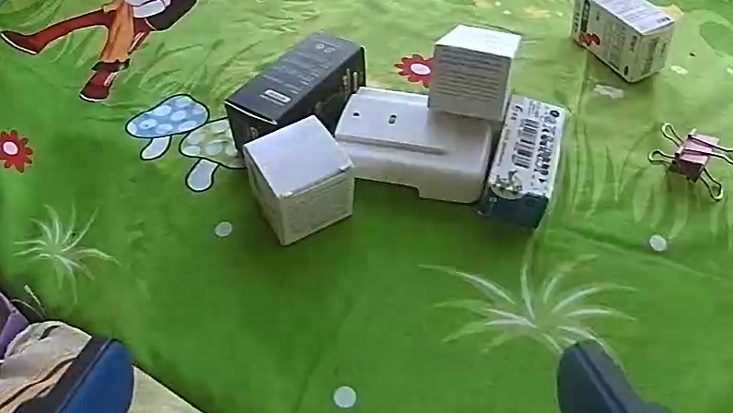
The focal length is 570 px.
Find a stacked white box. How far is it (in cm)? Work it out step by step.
Position in the image: (474, 69)
Edges: (431, 65), (510, 80)
Span in pixels = √((510 − 431)² + (80 − 65)²) = 80 px
True span ≈ 4.2 cm
Distance from the camera = focal length × true span ÷ span in pixels = 570 × 4.2 ÷ 80 = 29.9 cm
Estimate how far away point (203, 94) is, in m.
0.37
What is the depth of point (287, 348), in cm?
24.9
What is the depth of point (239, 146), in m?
0.32
